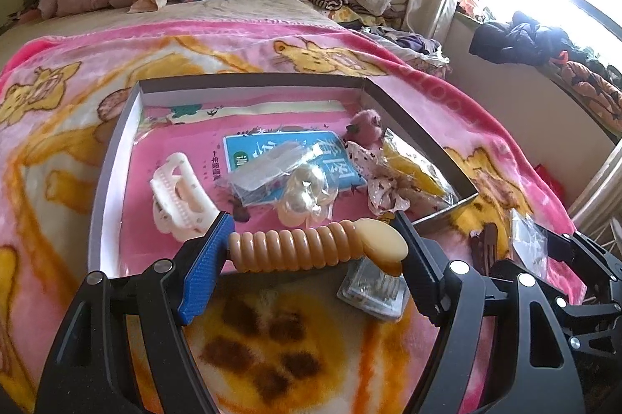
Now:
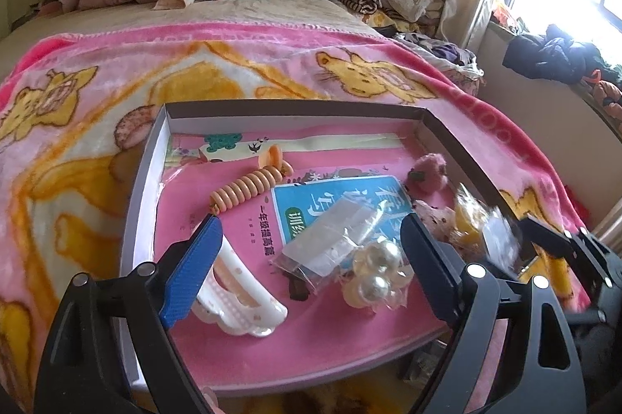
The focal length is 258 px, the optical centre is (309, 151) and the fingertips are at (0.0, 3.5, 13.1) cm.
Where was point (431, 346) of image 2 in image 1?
[360, 264]
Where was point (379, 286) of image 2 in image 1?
[304, 200]
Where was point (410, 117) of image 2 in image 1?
[352, 86]
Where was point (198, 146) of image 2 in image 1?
[165, 115]
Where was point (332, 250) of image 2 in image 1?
[267, 177]
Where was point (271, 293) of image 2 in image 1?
[214, 204]
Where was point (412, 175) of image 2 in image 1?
[349, 129]
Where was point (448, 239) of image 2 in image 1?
[377, 172]
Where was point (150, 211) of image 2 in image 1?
[124, 162]
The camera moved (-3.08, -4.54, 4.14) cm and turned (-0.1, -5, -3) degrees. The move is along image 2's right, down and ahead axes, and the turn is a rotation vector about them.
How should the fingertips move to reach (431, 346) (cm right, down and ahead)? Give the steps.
In image 1: (360, 264)
Lens distortion: too large to triangulate
Depth by eye ≈ 10.5 cm
Right of the camera ≈ 7.2 cm
Down from the camera ≈ 11.4 cm
From the fingertips = (right, down, depth) − fingertips = (7.2, 11.4, 10.5) − (0.0, 3.5, 13.1) = (7.2, 7.9, -2.6) cm
If I closed now, would that point be between the fingertips? no
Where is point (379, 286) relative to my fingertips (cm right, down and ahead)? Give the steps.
In image 1: (304, 200)
Lens distortion: too large to triangulate
Depth by eye ≈ 12.7 cm
Right of the camera ≈ 3.9 cm
Down from the camera ≈ 7.6 cm
From the fingertips = (right, down, depth) − fingertips = (3.9, 7.6, 12.7) − (0.0, 3.5, 13.1) = (3.9, 4.1, -0.4) cm
If I closed now, would that point be between the fingertips? no
